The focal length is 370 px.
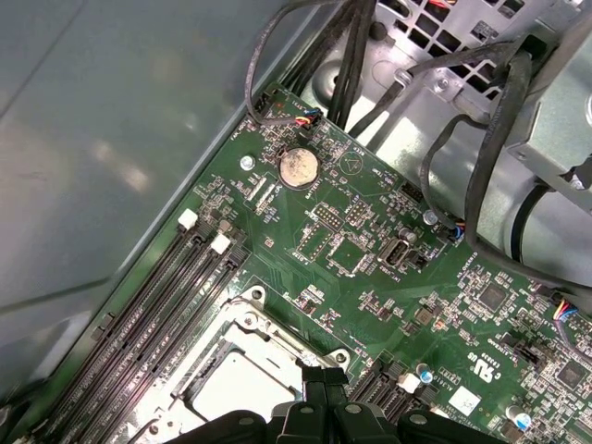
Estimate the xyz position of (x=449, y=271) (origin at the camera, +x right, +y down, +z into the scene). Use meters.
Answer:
(0.081, 0.023, 0.193)

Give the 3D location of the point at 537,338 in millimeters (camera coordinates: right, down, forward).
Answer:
(129, 59, 192)

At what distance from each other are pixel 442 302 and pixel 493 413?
66mm

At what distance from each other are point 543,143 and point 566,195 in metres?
0.021

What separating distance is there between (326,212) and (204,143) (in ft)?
0.233

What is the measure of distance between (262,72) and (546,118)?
12.5cm

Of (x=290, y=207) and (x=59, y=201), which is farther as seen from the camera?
(x=290, y=207)

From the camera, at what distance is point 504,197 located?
203 mm

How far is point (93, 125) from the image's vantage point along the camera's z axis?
3.99 inches

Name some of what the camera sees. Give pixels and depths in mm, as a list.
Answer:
- coin battery (299, 167): 188 mm

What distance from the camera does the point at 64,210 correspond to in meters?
0.115

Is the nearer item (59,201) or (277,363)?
(59,201)

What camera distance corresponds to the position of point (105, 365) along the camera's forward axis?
198 millimetres

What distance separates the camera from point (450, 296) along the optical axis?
0.632 feet

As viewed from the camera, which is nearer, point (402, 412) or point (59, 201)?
point (59, 201)

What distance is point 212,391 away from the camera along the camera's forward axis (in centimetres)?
18.9

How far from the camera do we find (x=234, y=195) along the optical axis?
195 mm

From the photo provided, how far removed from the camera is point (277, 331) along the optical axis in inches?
7.50
